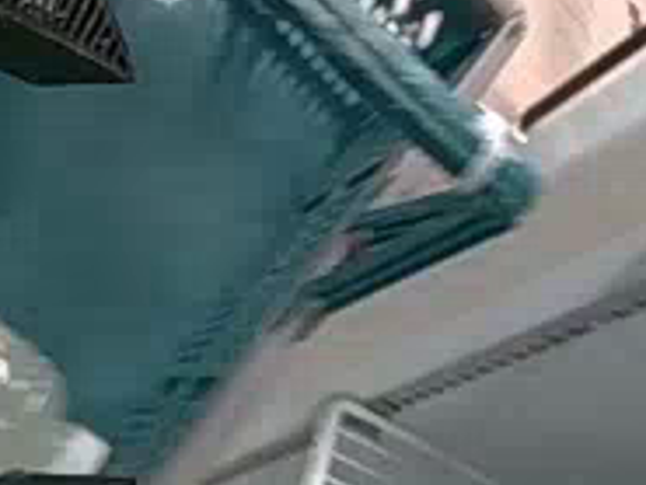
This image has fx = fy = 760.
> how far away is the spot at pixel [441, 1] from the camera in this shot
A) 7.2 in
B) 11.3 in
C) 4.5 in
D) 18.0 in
B
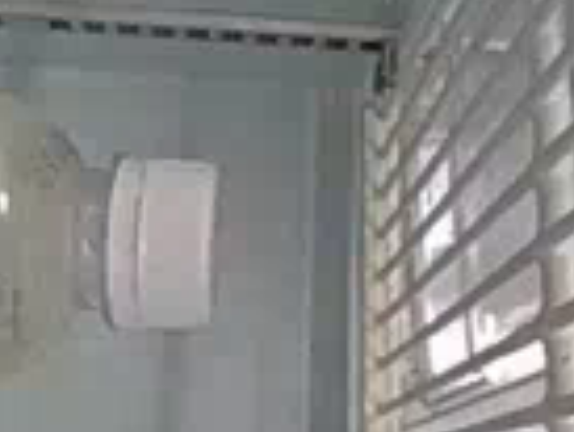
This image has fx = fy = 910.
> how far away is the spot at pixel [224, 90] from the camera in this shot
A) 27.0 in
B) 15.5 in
B
